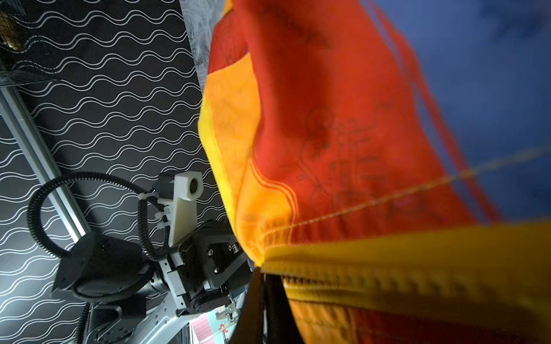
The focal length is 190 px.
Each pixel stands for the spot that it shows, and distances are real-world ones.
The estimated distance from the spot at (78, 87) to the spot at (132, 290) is 0.48 m.
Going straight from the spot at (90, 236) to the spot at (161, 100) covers 0.40 m.
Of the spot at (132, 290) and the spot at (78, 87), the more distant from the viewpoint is the spot at (78, 87).
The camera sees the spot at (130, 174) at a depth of 0.54 m.
